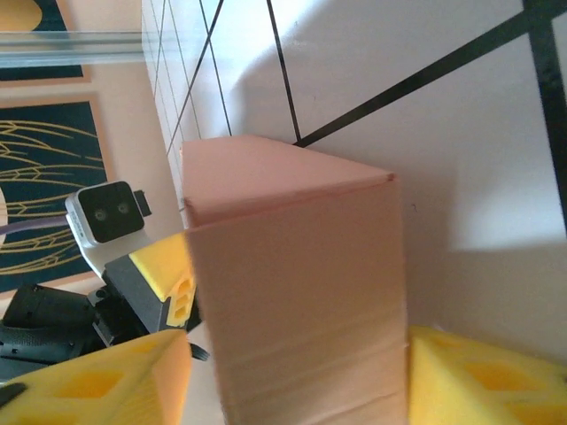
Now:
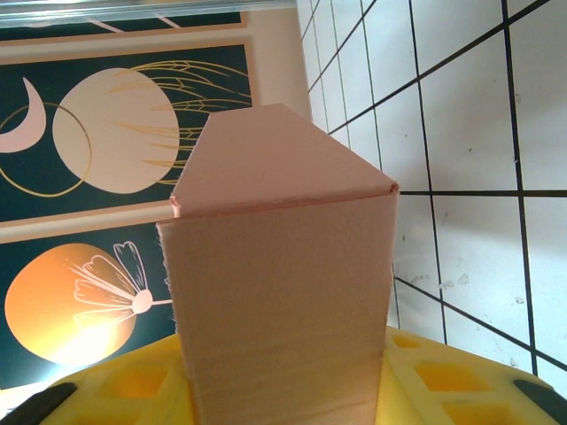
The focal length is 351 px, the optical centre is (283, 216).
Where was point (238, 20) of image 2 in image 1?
[80, 74]
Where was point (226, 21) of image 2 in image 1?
[63, 75]
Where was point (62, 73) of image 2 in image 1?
out of view
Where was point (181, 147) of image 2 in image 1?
[11, 224]
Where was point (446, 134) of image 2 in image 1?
hidden
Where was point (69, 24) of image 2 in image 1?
out of view
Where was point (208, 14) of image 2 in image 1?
[39, 67]
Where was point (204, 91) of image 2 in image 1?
[39, 157]
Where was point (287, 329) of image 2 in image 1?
moved
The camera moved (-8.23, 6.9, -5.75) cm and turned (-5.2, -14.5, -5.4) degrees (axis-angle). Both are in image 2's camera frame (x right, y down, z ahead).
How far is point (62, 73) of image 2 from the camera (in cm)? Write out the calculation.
In image 1: out of view, so can't triangulate
Depth by eye ≈ 69.9 cm
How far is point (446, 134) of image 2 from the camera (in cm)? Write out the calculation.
In image 1: hidden, so can't triangulate
Depth by eye ≈ 27.4 cm
